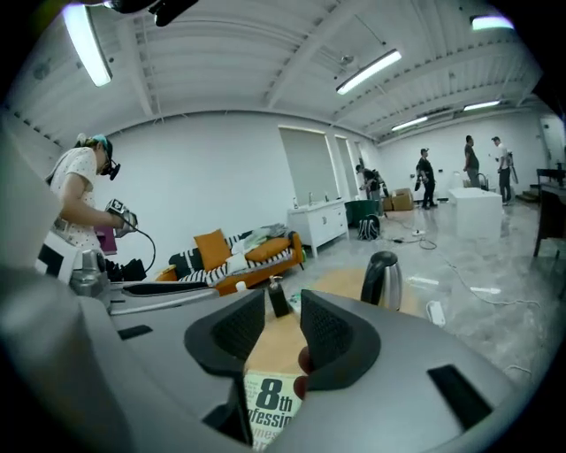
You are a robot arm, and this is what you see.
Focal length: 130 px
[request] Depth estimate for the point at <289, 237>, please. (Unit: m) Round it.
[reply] It's 1.63 m away.
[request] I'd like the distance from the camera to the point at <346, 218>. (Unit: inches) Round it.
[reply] It's 94 in away.
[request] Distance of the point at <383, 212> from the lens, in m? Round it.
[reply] Close to 3.24 m.
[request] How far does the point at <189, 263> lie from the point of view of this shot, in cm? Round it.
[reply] Roughly 151 cm.
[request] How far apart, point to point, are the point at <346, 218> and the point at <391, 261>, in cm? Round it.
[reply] approx 225 cm
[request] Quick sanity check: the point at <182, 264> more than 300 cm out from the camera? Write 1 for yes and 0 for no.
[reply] 0
